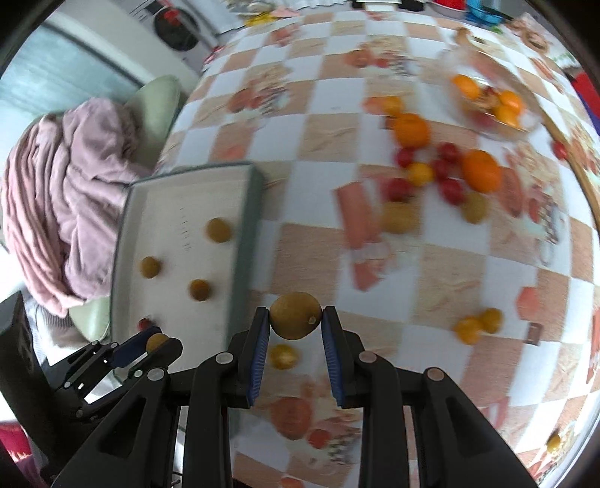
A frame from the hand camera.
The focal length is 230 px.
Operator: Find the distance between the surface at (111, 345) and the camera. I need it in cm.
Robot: 14.2 cm
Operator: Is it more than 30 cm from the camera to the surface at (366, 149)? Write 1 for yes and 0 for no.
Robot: 0
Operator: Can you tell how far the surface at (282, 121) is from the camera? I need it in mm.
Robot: 235 mm
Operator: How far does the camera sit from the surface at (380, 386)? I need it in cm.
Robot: 6.0 cm
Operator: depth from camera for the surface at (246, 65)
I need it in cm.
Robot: 28.4 cm
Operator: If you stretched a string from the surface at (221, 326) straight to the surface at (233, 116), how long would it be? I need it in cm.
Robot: 26.6 cm
